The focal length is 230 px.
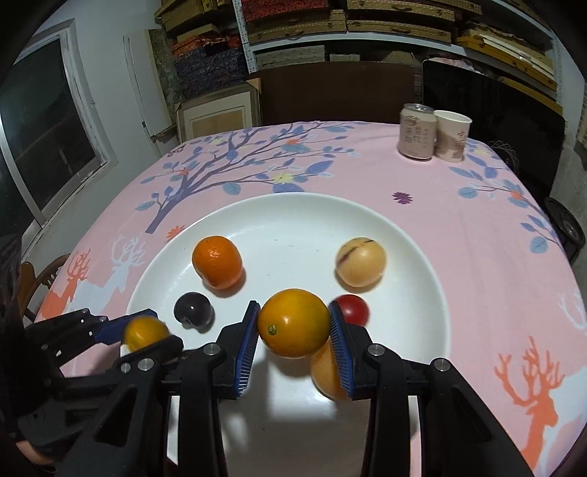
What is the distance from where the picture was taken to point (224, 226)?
0.229 metres

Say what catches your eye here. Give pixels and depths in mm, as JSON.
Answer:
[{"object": "plate", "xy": [404, 235], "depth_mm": 172}, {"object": "red fruit", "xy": [354, 309], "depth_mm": 141}]

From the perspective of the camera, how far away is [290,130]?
458 mm

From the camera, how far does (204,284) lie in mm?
202

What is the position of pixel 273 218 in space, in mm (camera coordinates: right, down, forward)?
(-23, -33, 233)

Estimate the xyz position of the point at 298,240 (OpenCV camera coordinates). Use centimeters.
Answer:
(0.4, -1.0, 22.2)

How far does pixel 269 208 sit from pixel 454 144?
332 mm

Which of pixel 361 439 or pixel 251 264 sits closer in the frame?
pixel 361 439

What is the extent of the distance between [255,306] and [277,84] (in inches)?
50.57

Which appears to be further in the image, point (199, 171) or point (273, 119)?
point (273, 119)

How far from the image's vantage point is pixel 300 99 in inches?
40.31

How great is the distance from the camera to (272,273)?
203 millimetres

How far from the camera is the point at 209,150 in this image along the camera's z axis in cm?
46.5

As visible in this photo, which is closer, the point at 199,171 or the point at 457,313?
the point at 457,313

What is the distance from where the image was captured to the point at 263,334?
0.105 metres

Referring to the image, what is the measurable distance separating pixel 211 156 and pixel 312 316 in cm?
44.9

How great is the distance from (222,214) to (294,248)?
0.279 ft

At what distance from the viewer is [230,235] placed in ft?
0.755
